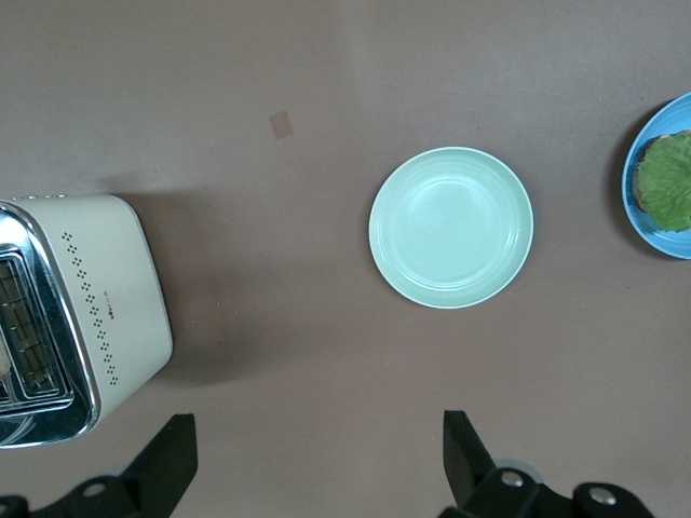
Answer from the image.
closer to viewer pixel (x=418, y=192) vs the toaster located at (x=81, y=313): the toaster located at (x=81, y=313)
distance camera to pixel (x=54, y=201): 0.437 m
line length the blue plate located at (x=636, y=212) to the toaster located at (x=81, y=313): 0.632 m
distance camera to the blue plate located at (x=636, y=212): 0.505 m
